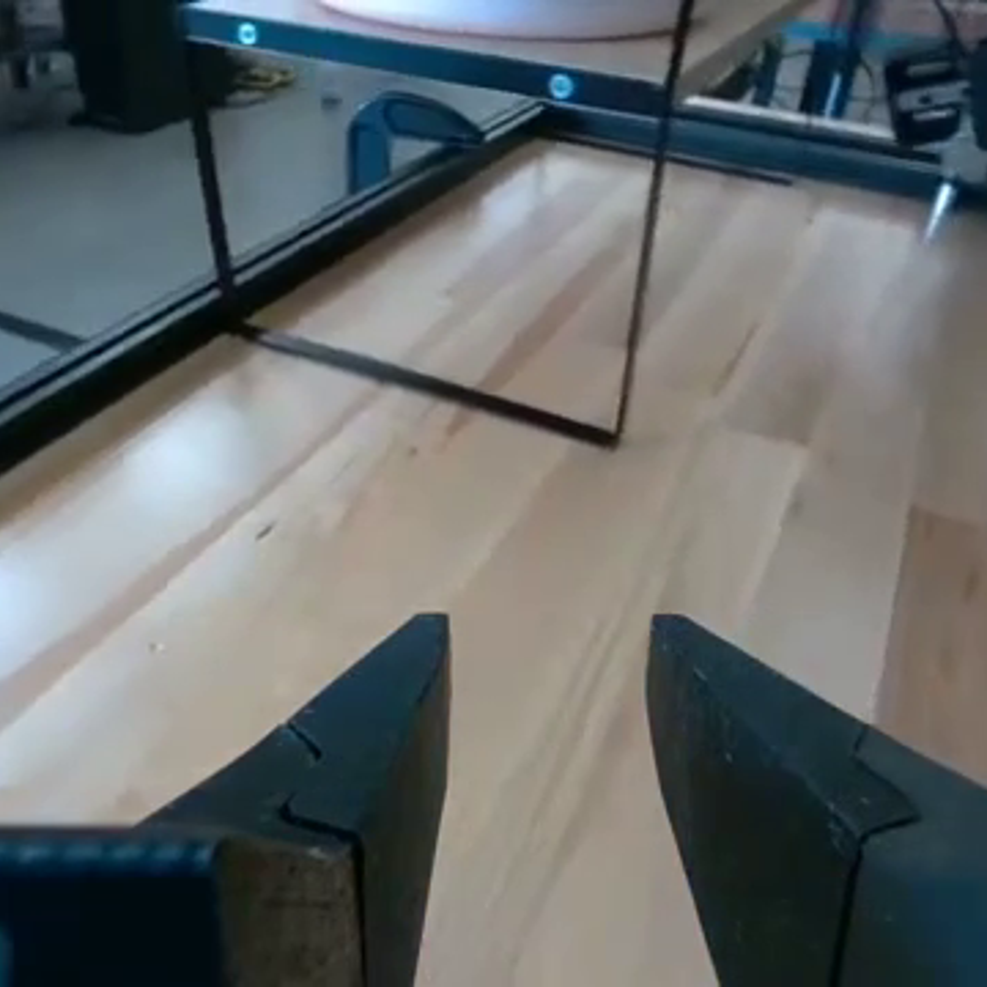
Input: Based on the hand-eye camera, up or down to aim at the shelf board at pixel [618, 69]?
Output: Up
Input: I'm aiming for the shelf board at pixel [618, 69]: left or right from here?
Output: Right
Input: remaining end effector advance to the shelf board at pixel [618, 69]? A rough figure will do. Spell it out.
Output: Twenty-two centimetres
